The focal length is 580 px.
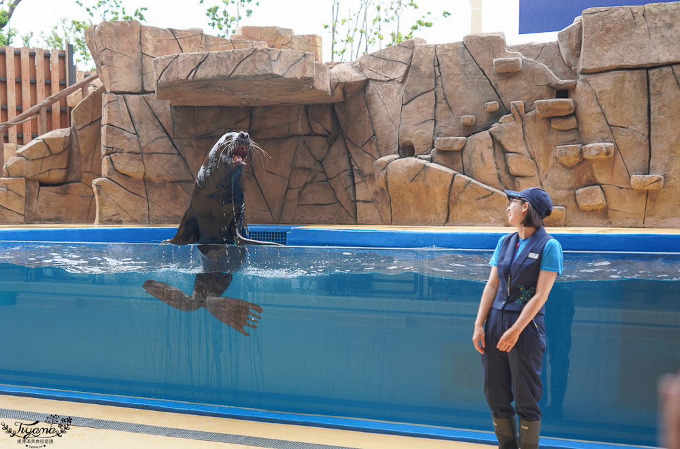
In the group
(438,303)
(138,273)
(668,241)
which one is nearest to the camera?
(438,303)

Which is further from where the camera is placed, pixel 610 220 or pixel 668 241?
pixel 610 220

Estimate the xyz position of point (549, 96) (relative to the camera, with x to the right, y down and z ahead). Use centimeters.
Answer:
(292, -179, 815)

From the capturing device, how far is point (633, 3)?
10.5 metres

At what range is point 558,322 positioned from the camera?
3.16 m

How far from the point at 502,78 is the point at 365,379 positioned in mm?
6260

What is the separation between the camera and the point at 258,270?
12.4ft

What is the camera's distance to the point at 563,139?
26.1ft

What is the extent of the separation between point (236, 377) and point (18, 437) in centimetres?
115

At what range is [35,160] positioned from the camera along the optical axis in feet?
35.0

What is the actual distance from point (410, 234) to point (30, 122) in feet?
35.0

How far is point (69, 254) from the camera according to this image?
449 cm

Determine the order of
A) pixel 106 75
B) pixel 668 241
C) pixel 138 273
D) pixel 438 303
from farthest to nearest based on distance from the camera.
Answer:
pixel 106 75, pixel 668 241, pixel 138 273, pixel 438 303

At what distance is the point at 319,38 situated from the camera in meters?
10.9

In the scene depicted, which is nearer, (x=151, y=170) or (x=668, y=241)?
(x=668, y=241)

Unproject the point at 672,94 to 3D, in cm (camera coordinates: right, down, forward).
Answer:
(421, -165, 741)

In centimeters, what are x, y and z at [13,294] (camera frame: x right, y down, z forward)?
(-225, 48, 402)

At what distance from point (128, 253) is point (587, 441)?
128 inches

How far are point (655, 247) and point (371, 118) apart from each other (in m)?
4.77

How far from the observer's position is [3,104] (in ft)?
43.1

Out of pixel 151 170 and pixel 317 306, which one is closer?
pixel 317 306

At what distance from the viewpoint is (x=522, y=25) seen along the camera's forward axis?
11.3 m

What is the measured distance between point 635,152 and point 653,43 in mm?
1384
